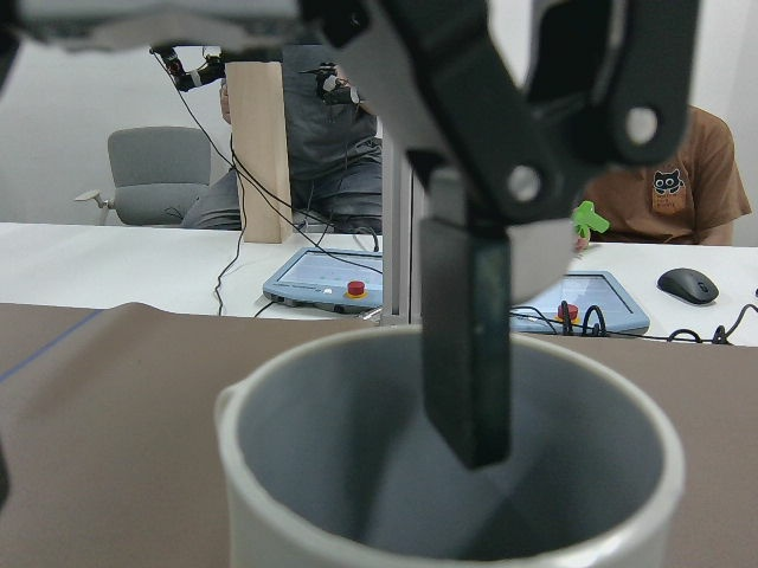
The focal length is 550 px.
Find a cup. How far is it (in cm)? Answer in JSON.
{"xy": [344, 478], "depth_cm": 13.8}
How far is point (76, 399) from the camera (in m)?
0.512
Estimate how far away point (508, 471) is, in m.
0.140
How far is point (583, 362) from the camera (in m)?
0.129
